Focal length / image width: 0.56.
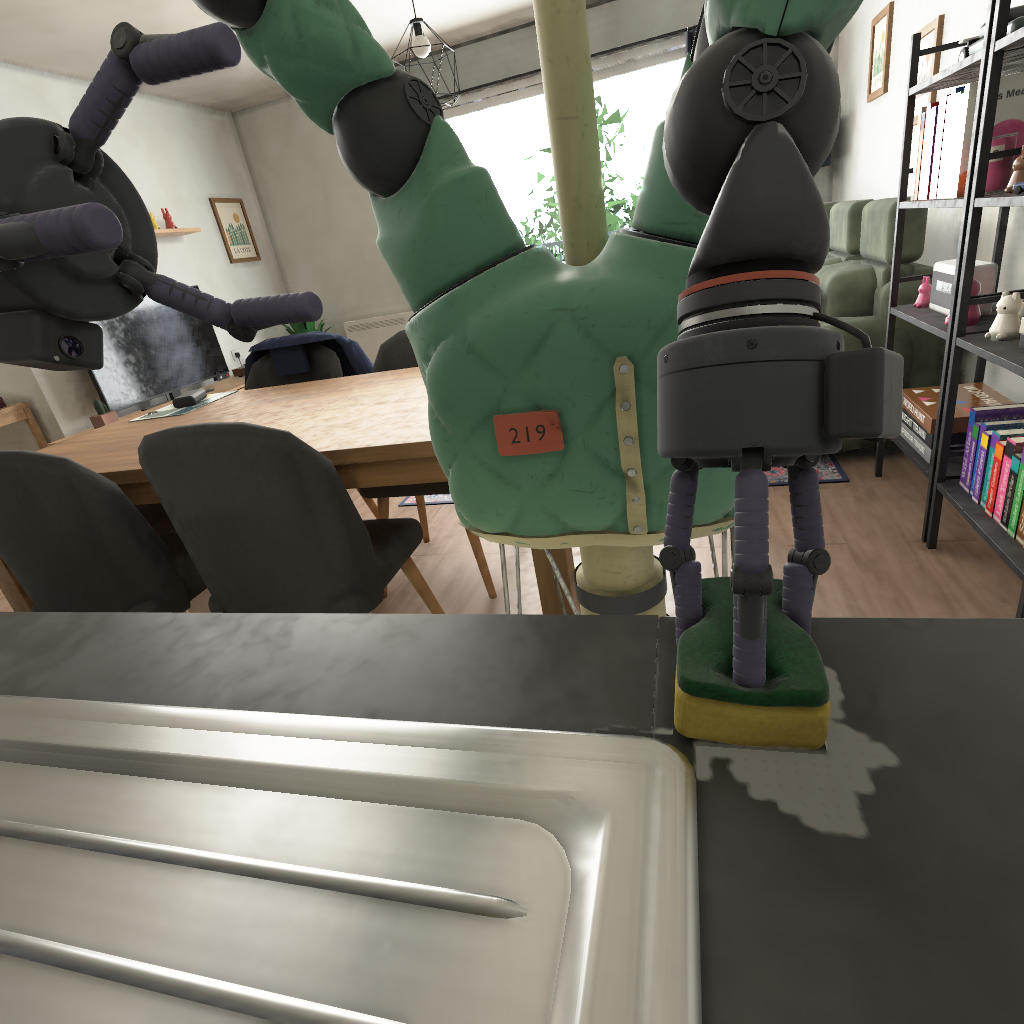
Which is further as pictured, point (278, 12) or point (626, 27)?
point (626, 27)

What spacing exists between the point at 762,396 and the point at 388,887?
252mm

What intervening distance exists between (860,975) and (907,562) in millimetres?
1994

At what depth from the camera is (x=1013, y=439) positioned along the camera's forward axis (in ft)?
4.78

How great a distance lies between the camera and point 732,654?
0.28m

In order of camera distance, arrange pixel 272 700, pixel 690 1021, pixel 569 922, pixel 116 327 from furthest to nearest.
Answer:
pixel 116 327 → pixel 272 700 → pixel 569 922 → pixel 690 1021

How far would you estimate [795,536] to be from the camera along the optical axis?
0.30 metres

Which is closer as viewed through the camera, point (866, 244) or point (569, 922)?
point (569, 922)

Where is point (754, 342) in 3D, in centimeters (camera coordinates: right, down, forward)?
(10.1, -7.0, 24.6)

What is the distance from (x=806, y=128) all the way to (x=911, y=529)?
2151 mm

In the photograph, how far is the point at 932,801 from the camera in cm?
23.1

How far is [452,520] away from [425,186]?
2.17 meters

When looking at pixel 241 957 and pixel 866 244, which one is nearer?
pixel 241 957

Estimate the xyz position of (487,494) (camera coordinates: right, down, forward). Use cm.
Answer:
(-2.6, -1.8, 62.0)

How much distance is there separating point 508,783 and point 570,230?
585 mm

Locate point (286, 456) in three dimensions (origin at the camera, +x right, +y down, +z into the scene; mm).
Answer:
(-435, -107, 1143)

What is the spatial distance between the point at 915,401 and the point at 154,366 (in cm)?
432.3

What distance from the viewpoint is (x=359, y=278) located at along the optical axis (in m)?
5.45

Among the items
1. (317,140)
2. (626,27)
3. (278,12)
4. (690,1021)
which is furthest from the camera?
(317,140)

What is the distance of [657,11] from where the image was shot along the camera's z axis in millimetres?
4075

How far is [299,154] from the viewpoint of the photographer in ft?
16.75

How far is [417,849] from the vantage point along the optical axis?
0.26 m

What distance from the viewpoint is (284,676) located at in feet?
1.24
